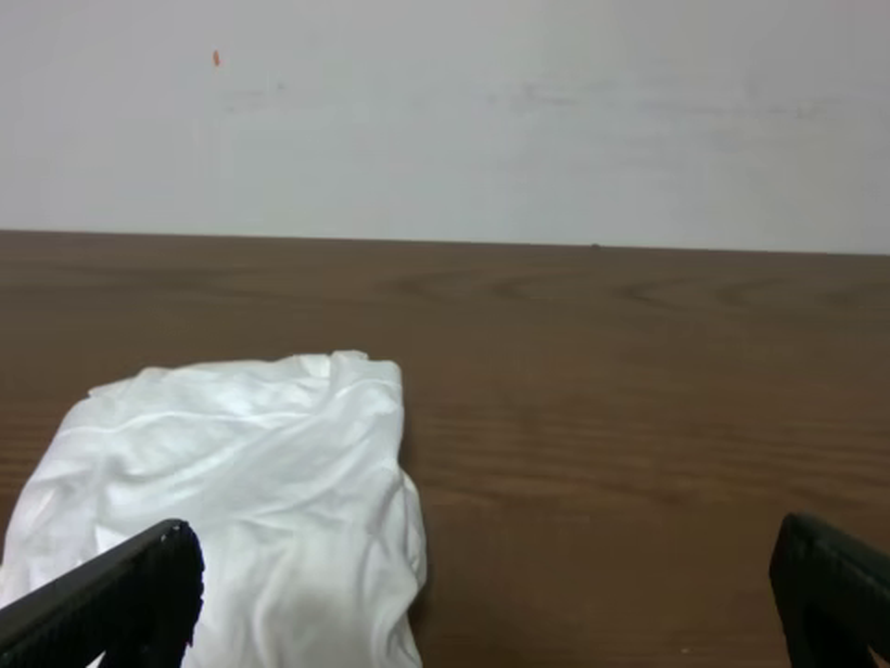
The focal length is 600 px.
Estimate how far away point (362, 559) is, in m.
0.219
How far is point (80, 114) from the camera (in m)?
0.548
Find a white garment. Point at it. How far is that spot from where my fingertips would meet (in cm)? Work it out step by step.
Where the fingertips would meet: at (469, 547), depth: about 9.5 cm
White garment: at (234, 446), depth: about 28.1 cm
Forward = object depth - fingertip depth = 28.1 - 9.5 = 18.6 cm
Right of the fingertips: about -11.1 cm
Down from the fingertips: about 1.8 cm
Distance = sqrt(forward^2 + right^2 + down^2) = sqrt(18.6^2 + (-11.1)^2 + 1.8^2) = 21.7 cm
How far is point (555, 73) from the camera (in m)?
0.543
